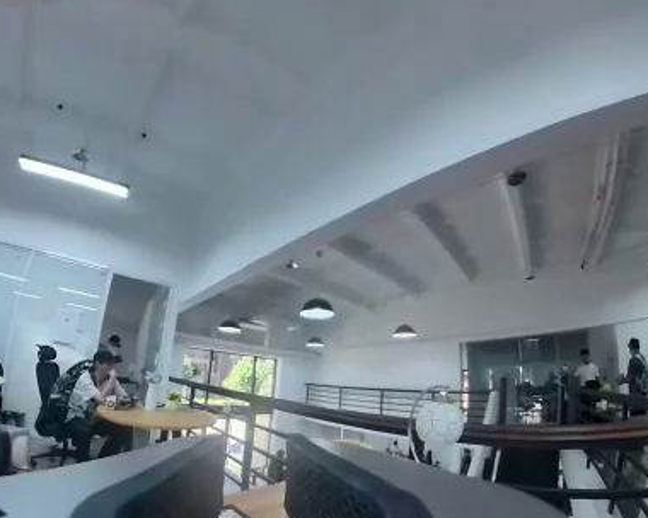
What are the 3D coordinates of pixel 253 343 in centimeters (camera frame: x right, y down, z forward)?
(-158.9, 193.7, 558.9)

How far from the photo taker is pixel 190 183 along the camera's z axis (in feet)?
10.801

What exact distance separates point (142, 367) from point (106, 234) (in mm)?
2320

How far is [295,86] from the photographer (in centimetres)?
242.9

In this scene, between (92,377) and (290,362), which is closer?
(92,377)

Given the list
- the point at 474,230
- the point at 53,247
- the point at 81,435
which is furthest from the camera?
the point at 474,230

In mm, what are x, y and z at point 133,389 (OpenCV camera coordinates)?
(-3283, 2243, 3339)

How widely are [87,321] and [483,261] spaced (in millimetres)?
6565

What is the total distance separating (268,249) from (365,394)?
15.623 ft

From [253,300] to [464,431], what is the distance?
5.214 m

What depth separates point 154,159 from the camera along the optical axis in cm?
284.6

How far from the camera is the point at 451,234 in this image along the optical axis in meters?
4.292

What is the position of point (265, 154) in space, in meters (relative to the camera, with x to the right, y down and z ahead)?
(-0.629, -1.230, 2.933)

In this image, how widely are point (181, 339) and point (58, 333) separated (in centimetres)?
268.9

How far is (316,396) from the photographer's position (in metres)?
5.920

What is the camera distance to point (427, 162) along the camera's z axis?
1398mm

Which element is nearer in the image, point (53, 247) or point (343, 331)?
point (53, 247)

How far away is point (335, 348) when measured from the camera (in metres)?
6.199

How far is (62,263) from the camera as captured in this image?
2.273m

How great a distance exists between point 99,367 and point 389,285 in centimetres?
525.2

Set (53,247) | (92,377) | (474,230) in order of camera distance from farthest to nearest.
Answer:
(474,230)
(53,247)
(92,377)

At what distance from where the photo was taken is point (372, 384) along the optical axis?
18.008 feet
